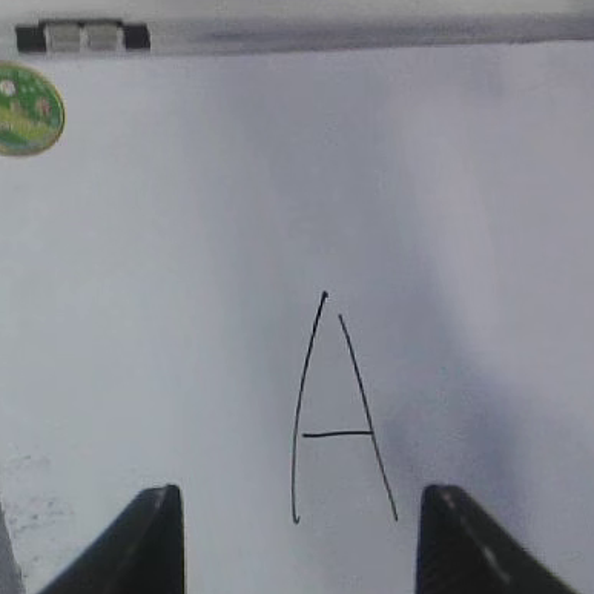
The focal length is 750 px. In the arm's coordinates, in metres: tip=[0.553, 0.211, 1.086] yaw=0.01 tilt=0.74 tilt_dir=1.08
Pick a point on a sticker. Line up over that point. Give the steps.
Sticker: pixel (9, 109)
Spot straight below the gripper: (57, 551)
Error right in the picture ≈ -0.046 m
Error up in the picture ≈ 0.234 m
Picture right, in the arm's axes = (cos(yaw), sin(yaw)) = (cos(0.01), sin(0.01)) = (1.000, 0.010)
Picture up, in the arm's axes = (-sin(yaw), cos(yaw)) = (-0.010, 1.000)
Move = error right * picture right + error up * picture up = -0.046 * (1.000, 0.010) + 0.234 * (-0.010, 1.000) = (-0.048, 0.234) m
Target = tip + move = (0.553, 0.211) + (-0.048, 0.234) = (0.505, 0.445) m
Length of the move = sqrt((-0.048)^2 + 0.234^2) = 0.239 m
Lined up already (within 0.02 m)? 0.239 >= 0.02, so no
